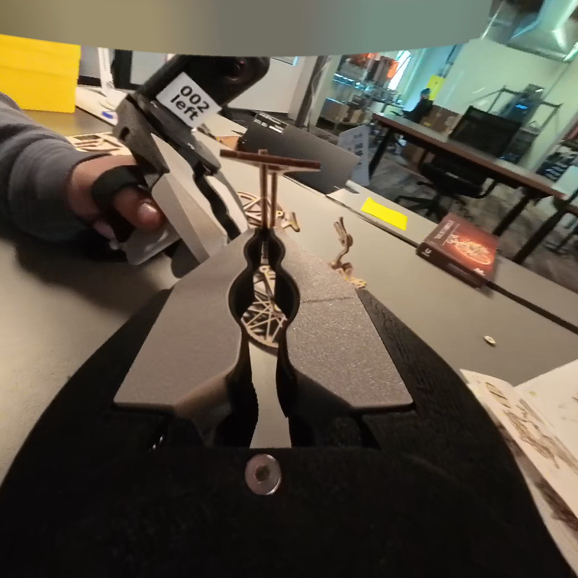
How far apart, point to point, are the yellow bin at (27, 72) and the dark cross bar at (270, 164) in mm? 468 millimeters.
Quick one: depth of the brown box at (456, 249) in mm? 471 millimeters.
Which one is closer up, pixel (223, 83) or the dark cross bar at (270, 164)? The dark cross bar at (270, 164).
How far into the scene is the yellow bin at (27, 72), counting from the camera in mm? 350 millimeters.
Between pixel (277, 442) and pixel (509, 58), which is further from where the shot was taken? Pixel (509, 58).
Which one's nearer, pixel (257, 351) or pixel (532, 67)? Pixel (257, 351).
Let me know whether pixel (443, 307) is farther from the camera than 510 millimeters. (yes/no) No.
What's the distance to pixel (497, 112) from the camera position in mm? 4869 millimeters.
